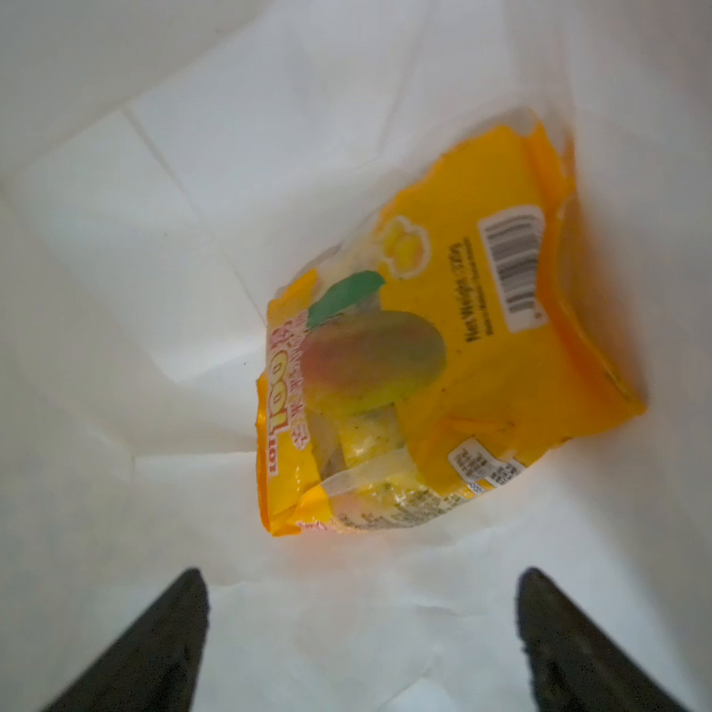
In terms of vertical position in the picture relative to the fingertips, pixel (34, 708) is further down.
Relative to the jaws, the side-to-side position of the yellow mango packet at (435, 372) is 30mm right.
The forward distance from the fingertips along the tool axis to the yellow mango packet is 71mm.
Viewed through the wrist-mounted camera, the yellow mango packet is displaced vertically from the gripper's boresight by 15mm up.
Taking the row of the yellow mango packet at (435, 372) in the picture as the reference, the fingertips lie below it.
